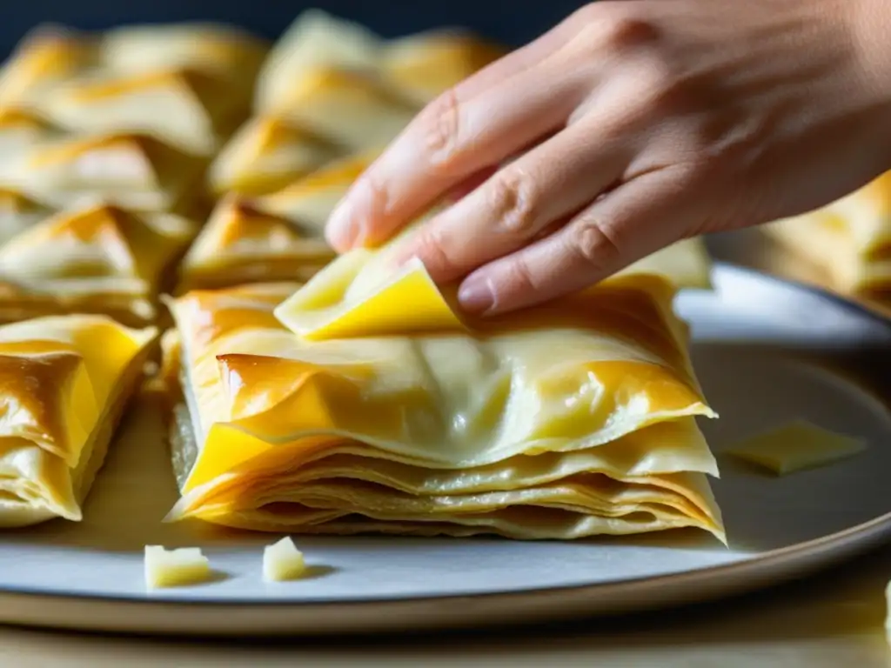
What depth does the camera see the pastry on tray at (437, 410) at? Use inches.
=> 13.4 in
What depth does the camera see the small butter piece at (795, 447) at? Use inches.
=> 14.6 in
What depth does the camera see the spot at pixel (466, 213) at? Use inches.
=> 14.4 in
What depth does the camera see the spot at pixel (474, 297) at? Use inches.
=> 14.2 in
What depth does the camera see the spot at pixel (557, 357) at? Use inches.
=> 13.6 in
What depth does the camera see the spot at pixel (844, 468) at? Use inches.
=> 14.5 in
